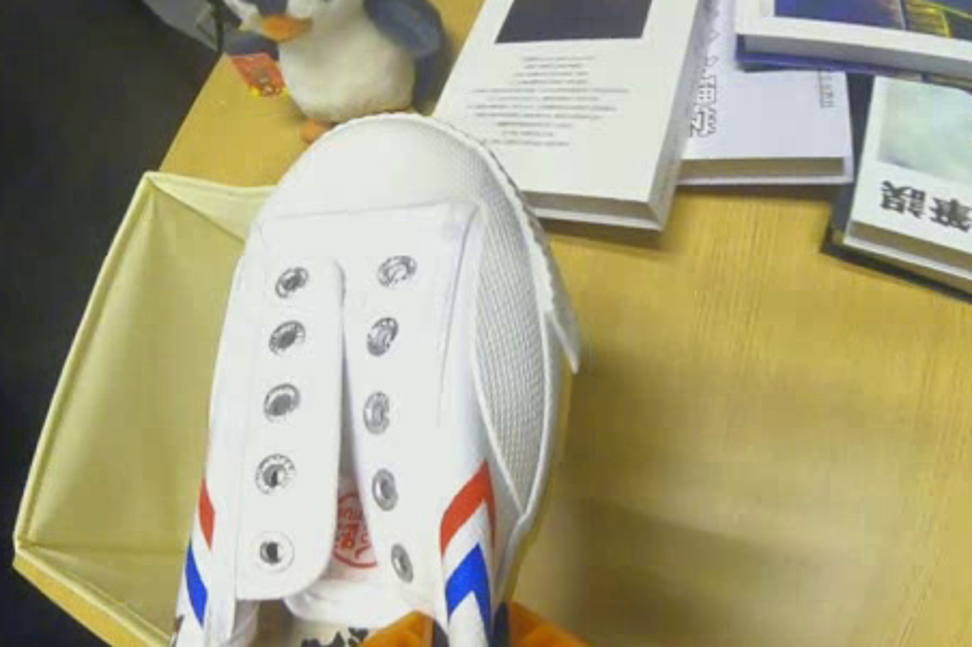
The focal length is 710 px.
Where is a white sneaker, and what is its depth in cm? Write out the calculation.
Position in the image: (398, 321)
Edges: (208, 426), (543, 496)
Size in the image = sqrt((543 - 208)**2 + (496 - 426)**2) = 342 px
Real size ~ 7.2 cm
Depth = focal length * real size / size in the image = 710 * 7.2 / 342 = 14.9 cm
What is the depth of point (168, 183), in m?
0.397
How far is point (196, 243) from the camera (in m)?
0.433
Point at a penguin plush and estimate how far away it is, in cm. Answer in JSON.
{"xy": [340, 24], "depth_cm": 43.1}
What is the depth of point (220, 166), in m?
0.613
